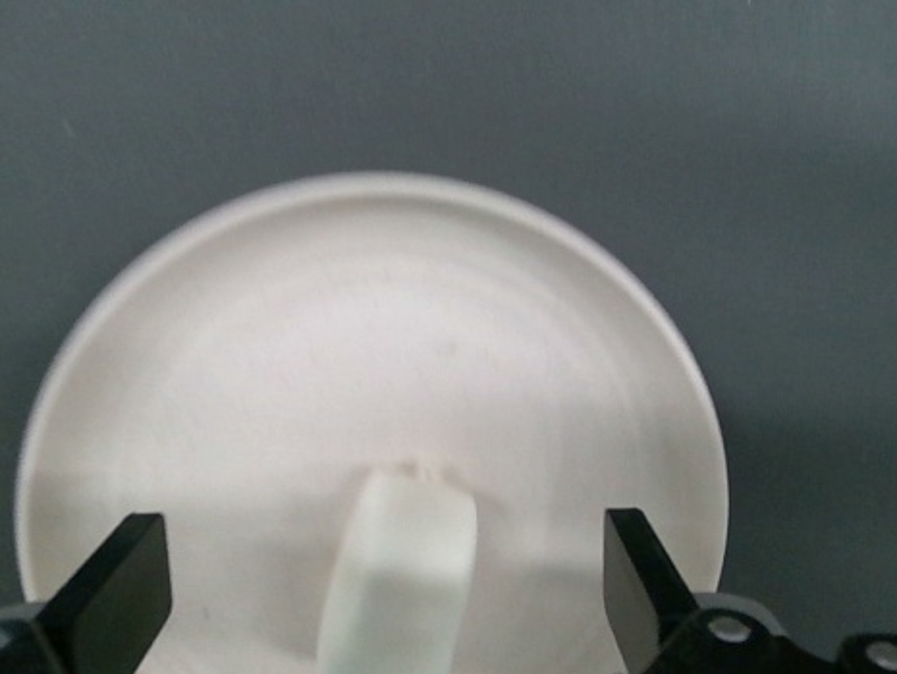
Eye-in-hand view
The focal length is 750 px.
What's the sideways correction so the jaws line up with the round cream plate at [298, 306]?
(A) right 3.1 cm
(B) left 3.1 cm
B
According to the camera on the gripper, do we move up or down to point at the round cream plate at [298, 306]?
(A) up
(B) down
A
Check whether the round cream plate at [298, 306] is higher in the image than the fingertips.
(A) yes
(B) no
A
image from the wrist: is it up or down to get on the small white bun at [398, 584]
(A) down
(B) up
A
